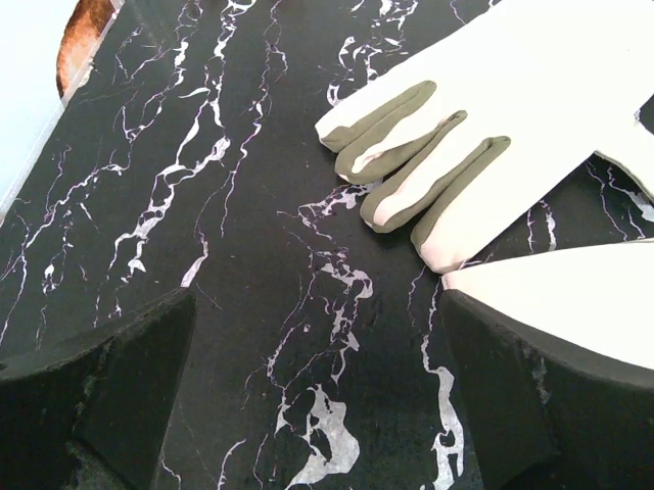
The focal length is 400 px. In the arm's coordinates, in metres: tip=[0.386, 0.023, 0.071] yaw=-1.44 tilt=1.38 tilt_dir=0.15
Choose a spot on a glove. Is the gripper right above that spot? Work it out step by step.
Glove: pixel (496, 111)
Going straight down, the gripper lands at: (330, 345)
Offset right in the image: about 0.101 m
Offset up in the image: about 0.131 m
Image right, in the arm's axes = (cos(yaw), sin(yaw)) = (cos(-1.44), sin(-1.44)) = (0.130, -0.991)
Image up, in the arm's axes = (-sin(yaw), cos(yaw)) = (0.991, 0.130)
Move = offset right * image right + offset up * image up = 0.101 * (0.130, -0.991) + 0.131 * (0.991, 0.130) = (0.143, -0.083) m
New position = tip + move = (0.386, 0.023) + (0.143, -0.083) = (0.529, -0.060) m
Distance to move = sqrt(0.143^2 + (-0.083)^2) = 0.165 m
Lined up (within 0.02 m)? 0.165 >= 0.02, so no
